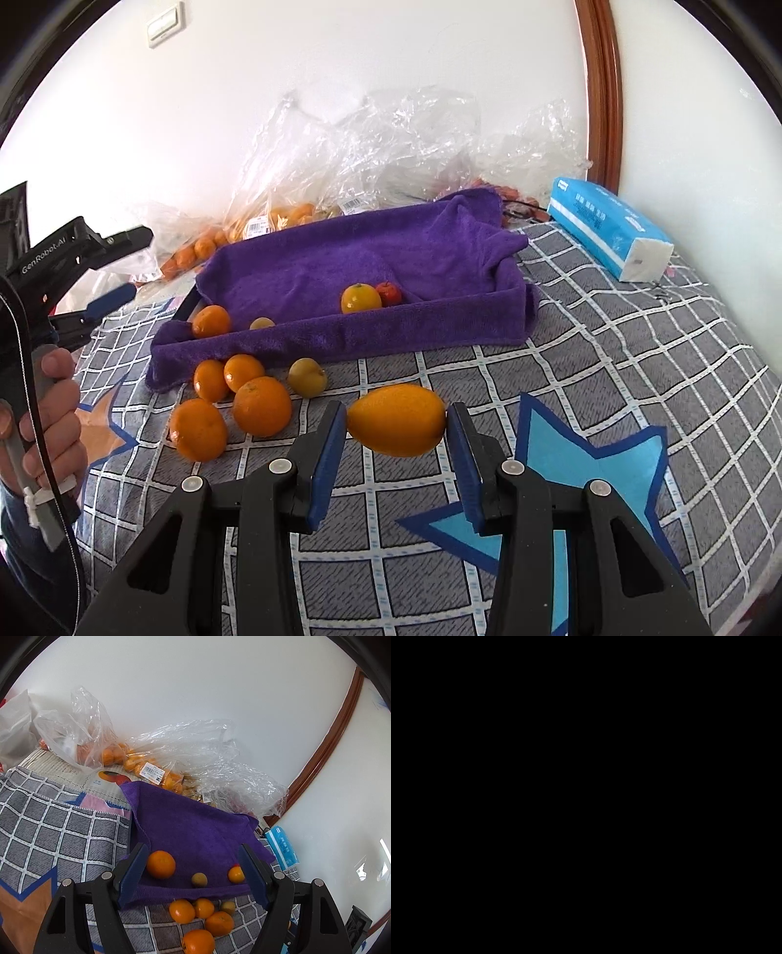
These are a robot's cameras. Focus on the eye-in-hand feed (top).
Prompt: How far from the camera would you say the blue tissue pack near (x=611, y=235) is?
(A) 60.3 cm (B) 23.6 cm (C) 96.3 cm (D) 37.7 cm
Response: B

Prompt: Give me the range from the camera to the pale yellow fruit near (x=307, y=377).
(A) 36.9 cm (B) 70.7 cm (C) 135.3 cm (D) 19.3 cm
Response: D

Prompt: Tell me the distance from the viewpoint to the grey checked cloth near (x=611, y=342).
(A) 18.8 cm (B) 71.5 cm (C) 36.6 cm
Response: A

